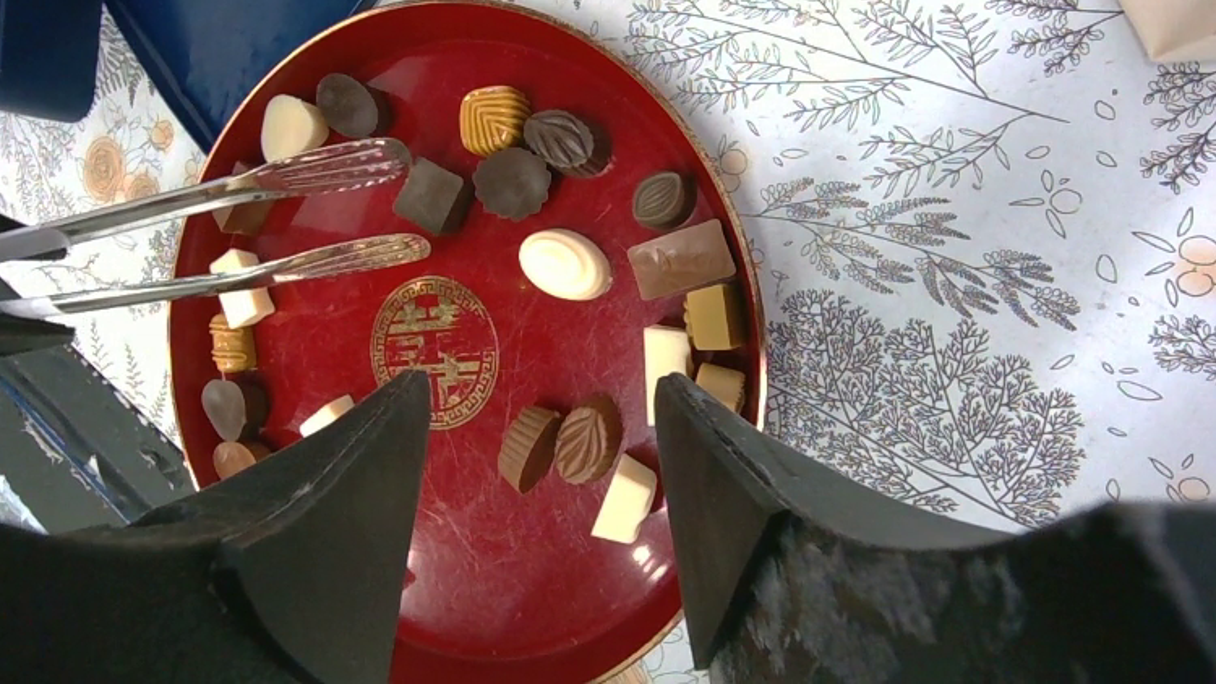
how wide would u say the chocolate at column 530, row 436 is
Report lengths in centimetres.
2.2 cm
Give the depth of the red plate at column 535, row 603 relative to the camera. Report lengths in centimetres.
30.3 cm
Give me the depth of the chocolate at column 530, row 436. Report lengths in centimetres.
28.0 cm
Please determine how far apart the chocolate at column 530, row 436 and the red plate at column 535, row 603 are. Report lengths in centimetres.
8.1 cm
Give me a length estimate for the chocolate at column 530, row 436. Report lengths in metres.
0.034 m
